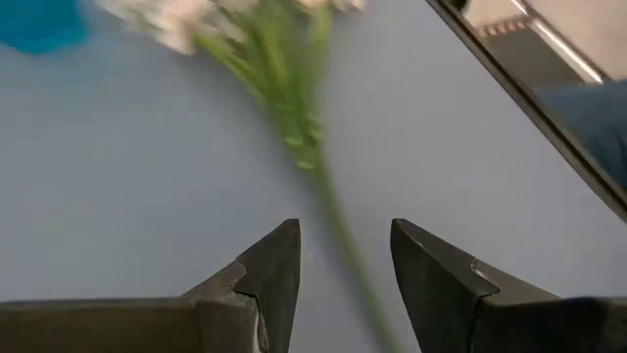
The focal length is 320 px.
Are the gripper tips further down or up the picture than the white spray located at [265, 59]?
down

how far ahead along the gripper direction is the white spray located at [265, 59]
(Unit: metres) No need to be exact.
~0.12 m

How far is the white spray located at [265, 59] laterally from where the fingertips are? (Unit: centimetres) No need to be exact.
4 cm to the left

